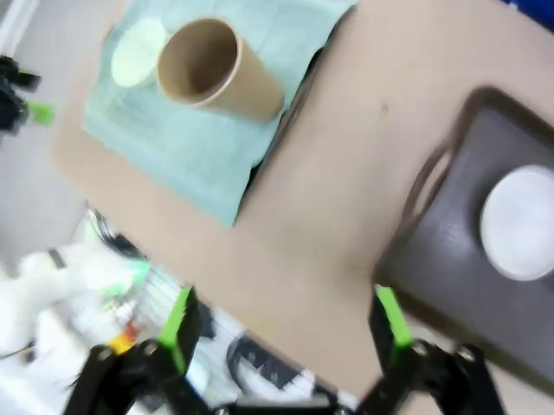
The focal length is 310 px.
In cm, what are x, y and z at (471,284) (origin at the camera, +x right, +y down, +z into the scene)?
(22.8, 8.2, 32.3)

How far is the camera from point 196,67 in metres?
0.30

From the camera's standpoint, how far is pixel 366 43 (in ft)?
1.13

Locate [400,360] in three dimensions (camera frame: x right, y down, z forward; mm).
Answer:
(39, 47, 91)

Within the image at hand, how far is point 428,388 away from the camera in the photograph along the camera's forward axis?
0.09 metres

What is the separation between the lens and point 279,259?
1.331ft

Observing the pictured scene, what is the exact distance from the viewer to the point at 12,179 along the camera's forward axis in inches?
84.22

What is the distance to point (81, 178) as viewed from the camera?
531 millimetres

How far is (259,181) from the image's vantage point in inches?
15.97

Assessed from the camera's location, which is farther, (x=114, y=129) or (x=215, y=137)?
(x=114, y=129)

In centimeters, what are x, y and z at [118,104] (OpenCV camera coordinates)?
(-28.0, -19.2, 46.9)

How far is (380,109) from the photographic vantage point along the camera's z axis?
34.7 centimetres

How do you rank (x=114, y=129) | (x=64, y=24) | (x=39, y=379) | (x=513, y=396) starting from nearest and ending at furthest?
(x=513, y=396)
(x=114, y=129)
(x=39, y=379)
(x=64, y=24)

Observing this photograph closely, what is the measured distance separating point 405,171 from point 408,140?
0.121ft

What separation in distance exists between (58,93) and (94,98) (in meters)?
2.03

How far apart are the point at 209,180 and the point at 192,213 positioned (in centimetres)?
6.7

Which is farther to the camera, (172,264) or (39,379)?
(39,379)

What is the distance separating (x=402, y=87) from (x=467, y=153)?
4.29 inches

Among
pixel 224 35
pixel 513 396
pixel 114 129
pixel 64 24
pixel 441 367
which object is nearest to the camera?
pixel 441 367

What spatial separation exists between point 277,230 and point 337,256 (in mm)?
83

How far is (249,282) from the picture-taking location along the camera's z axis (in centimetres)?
42.2

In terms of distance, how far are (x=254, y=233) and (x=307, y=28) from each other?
27.9cm
